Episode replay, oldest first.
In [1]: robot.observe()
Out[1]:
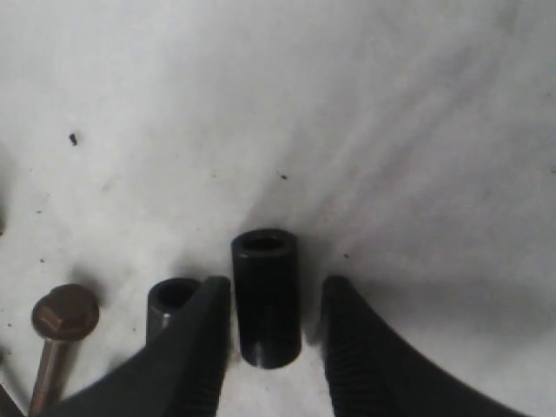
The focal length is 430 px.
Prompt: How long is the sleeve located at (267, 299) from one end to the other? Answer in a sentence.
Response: My estimate is 3.8cm.

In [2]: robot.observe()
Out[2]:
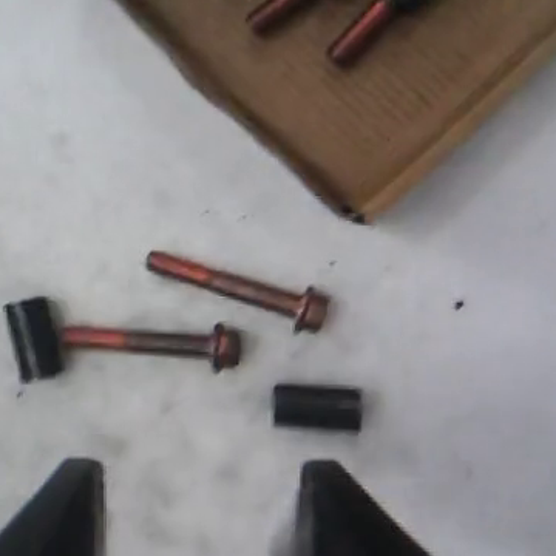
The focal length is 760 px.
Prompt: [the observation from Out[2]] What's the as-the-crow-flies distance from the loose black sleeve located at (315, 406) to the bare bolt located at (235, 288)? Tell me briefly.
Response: About 5.5cm apart.

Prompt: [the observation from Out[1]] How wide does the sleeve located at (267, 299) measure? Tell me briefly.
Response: Somewhere near 1.8cm.

